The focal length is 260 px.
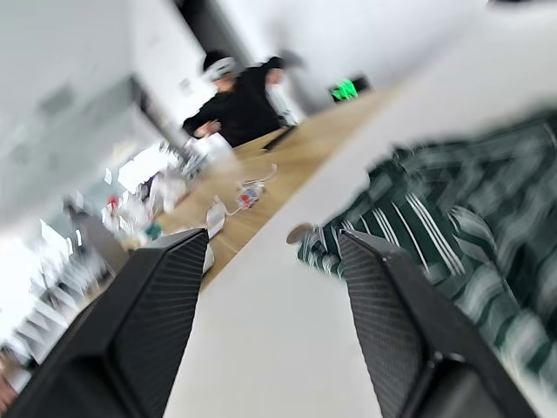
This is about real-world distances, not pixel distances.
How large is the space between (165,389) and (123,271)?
0.108 feet

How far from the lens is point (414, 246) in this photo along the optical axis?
26.6 centimetres

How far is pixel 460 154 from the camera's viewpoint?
335mm

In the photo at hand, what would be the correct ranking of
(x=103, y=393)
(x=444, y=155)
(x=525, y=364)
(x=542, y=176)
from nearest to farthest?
(x=103, y=393)
(x=525, y=364)
(x=542, y=176)
(x=444, y=155)

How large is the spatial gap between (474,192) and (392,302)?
277mm

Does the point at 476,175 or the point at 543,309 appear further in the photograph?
the point at 476,175

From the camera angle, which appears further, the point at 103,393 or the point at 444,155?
the point at 444,155

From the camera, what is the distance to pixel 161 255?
69 mm

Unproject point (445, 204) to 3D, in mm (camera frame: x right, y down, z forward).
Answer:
(177, -20, 283)

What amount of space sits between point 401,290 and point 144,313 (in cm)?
5.8

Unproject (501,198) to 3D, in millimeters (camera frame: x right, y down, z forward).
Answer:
(207, -23, 247)

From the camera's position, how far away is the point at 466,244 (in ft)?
0.764

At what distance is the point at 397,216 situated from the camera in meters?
0.316

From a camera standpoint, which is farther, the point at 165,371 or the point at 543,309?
the point at 543,309

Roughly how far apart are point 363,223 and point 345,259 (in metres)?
0.266

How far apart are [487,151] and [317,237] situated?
23.7 centimetres

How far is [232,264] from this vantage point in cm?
54.5

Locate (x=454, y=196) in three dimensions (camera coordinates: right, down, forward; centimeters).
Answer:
(18.8, -2.9, 28.5)

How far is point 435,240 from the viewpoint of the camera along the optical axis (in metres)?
0.254

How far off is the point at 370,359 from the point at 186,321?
0.187ft

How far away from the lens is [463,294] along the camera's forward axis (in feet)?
0.662

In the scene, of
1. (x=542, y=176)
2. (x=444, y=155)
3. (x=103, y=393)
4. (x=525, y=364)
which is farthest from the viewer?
(x=444, y=155)

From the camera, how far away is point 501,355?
161mm
